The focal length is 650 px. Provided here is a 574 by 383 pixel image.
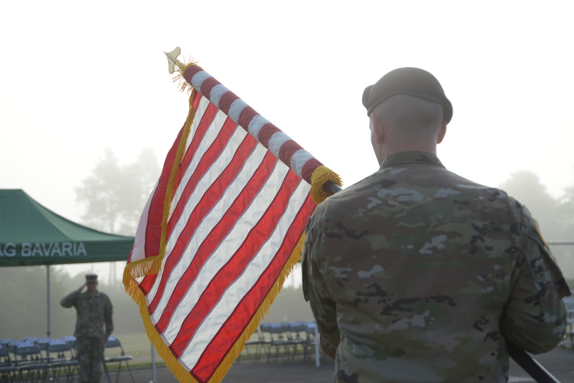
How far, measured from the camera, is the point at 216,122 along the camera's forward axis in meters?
4.56

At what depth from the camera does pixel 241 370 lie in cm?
1403

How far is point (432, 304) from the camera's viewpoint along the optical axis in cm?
185

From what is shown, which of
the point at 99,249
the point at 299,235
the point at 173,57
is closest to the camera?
the point at 299,235

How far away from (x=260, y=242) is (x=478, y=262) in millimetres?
2374

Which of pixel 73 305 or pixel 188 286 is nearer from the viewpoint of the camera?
pixel 188 286

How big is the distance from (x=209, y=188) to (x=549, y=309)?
9.75 ft

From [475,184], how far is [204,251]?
266 cm

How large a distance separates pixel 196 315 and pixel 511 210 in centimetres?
269

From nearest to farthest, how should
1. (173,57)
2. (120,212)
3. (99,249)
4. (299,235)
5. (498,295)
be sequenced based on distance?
(498,295)
(299,235)
(173,57)
(99,249)
(120,212)

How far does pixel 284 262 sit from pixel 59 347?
10.1 m

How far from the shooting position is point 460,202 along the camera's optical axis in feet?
6.21

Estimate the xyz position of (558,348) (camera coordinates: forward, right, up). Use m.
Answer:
(16.84, 7.09, -4.10)

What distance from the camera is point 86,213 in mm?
52844

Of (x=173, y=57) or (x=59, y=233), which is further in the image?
(x=59, y=233)

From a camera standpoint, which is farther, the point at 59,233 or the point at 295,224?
the point at 59,233

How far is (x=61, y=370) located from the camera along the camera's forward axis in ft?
49.7

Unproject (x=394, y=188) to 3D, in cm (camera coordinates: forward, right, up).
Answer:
(197, 33, 1)

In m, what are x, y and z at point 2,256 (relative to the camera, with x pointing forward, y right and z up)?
(9.83, -4.34, -0.99)

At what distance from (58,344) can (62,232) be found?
2.88 metres

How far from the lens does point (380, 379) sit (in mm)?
1863

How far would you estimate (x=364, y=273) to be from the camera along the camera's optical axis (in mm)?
1933

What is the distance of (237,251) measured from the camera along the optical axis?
13.8 ft
